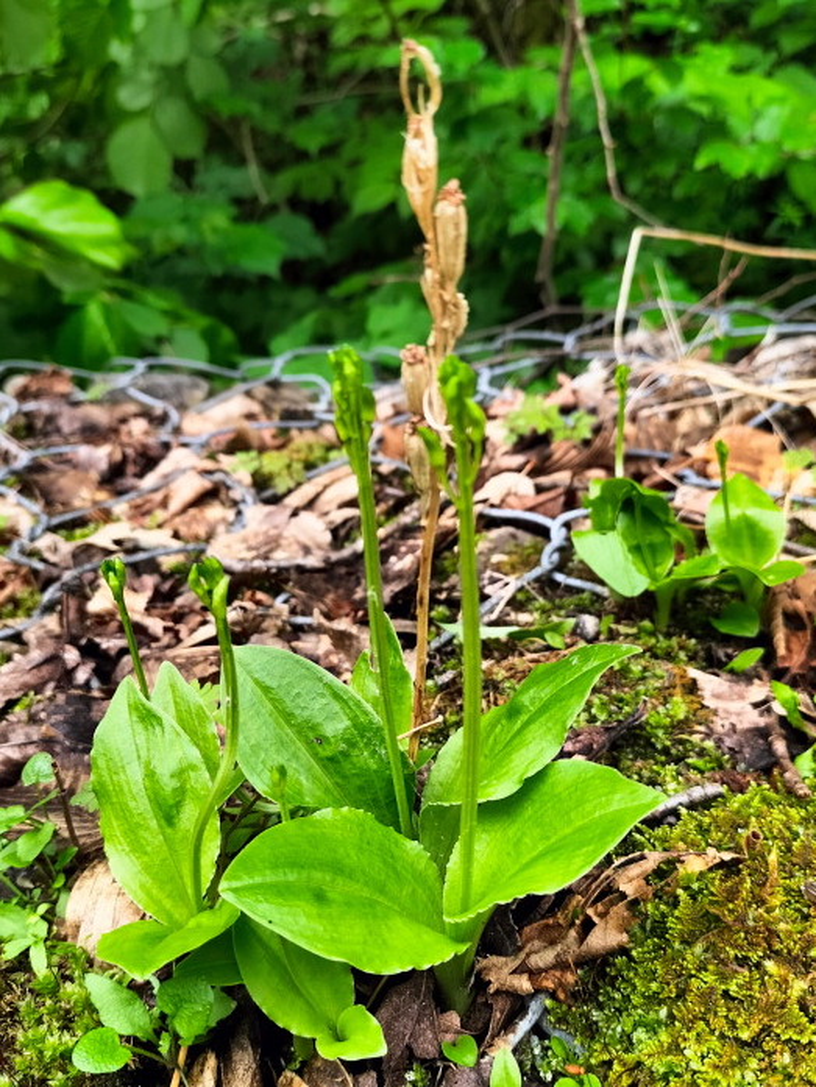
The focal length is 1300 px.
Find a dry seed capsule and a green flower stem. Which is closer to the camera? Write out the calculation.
Dry seed capsule: at (451, 233), depth ≈ 19.7 cm
Green flower stem: at (470, 666), depth ≈ 17.6 cm
Comparison: 17.6 < 19.7
Closer: green flower stem
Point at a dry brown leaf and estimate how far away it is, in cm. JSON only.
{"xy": [737, 718], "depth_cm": 25.3}
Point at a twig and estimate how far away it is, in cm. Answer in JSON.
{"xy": [557, 169], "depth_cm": 53.8}
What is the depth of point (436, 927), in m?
0.196
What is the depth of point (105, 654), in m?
0.294
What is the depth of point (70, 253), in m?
0.536
